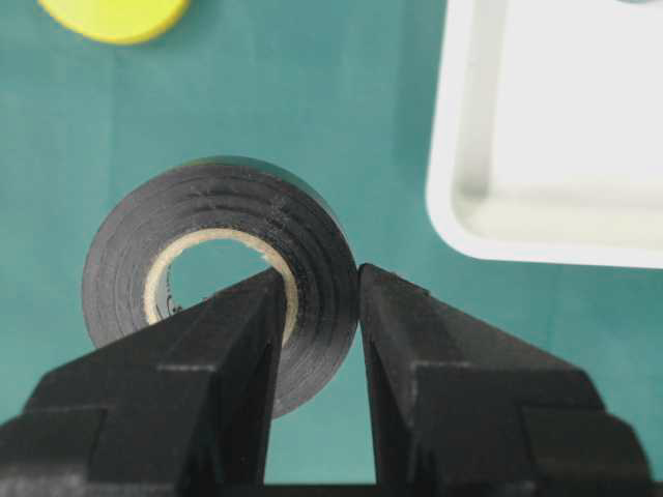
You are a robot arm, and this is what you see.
What's the depth to the black tape roll at (218, 273), in millimeters? Return JSON. Answer: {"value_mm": 341}
Where along the depth axis is point (647, 186), counting from the camera, in millimeters? Return JSON. Answer: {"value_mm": 354}
Is it the case that point (221, 300) is closer to the camera than point (362, 153)? Return JSON. Answer: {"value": true}
How far is point (36, 169) located from the black tape roll at (218, 273), in millimeters? Return JSON. Answer: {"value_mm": 99}
Is the distance from the camera to point (460, 415) smaller than the distance from the camera to point (36, 169)? Return JSON. Answer: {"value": true}
